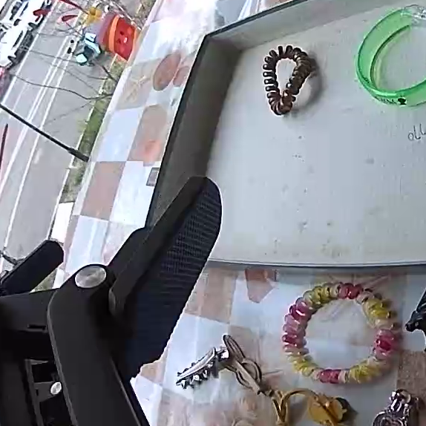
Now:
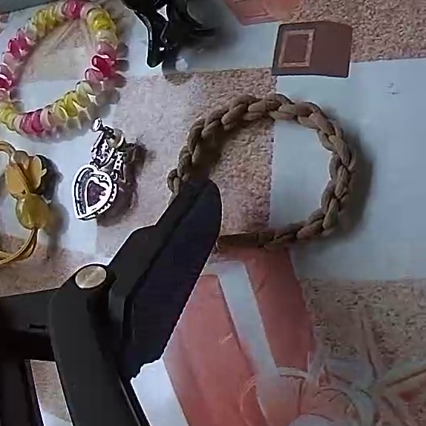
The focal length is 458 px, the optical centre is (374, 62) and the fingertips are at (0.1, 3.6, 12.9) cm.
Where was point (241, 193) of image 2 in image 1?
out of view
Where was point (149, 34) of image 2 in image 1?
[420, 323]
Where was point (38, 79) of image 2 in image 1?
[320, 338]
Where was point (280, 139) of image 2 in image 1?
out of view
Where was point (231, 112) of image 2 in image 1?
out of view
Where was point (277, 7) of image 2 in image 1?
out of view
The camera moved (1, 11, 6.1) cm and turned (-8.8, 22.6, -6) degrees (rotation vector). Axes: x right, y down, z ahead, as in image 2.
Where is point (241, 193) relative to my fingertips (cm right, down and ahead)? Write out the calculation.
In image 1: out of view, so can't triangulate
Estimated depth ≈ 12.9 cm
Right of the camera ≈ -4.0 cm
Down from the camera ≈ 3.9 cm
From the fingertips = (right, down, depth) - fingertips = (-4.0, 3.9, 12.9) - (0.1, 3.6, 12.9) = (-4.1, 0.3, 0.0) cm
Between the fingers? maybe
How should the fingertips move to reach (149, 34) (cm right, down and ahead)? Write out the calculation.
In image 1: (420, 323)
Lens distortion: too large to triangulate
Estimated depth ≈ 14.0 cm
Right of the camera ≈ -7.5 cm
Down from the camera ≈ -0.9 cm
From the fingertips = (right, down, depth) - fingertips = (-7.5, -0.9, 14.0) - (0.1, 3.6, 12.9) = (-7.6, -4.5, 1.1) cm
Between the fingers? no
